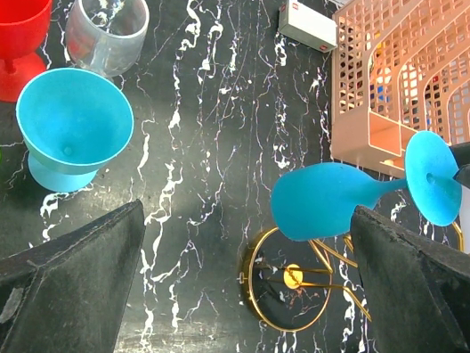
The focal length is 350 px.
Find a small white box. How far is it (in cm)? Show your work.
Position in the image: (301, 22)
Edges: (280, 12), (335, 40)
Apparent size = √((335 − 280)² + (40 − 12)²) = 62 px
Physical size ≈ 11.9 cm
Depth = focal length × physical size / apparent size = 350 × 11.9 / 62 = 67.2 cm
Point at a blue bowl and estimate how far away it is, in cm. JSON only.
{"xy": [75, 118], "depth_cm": 33.2}
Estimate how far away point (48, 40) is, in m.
0.430
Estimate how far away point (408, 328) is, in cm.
9.4
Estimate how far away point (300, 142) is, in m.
0.609
